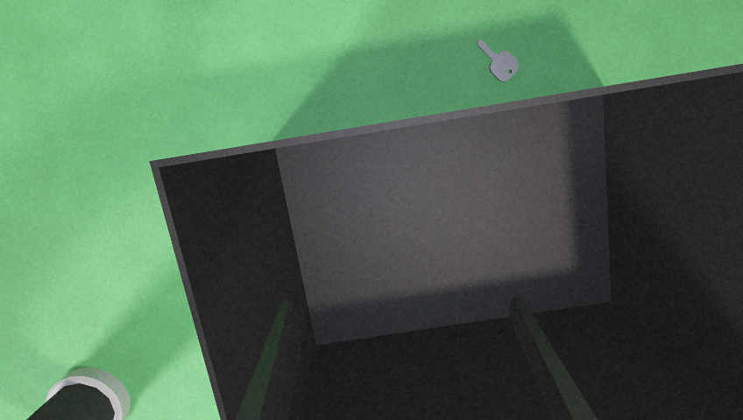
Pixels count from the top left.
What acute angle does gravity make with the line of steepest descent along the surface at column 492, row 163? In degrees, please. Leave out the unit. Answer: 90
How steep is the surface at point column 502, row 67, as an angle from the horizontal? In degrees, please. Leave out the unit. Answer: 0
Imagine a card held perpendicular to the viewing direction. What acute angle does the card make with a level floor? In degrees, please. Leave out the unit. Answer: 12
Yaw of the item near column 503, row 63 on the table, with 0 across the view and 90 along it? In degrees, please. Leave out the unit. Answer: 42
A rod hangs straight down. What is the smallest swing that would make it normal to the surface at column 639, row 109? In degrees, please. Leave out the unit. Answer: 90
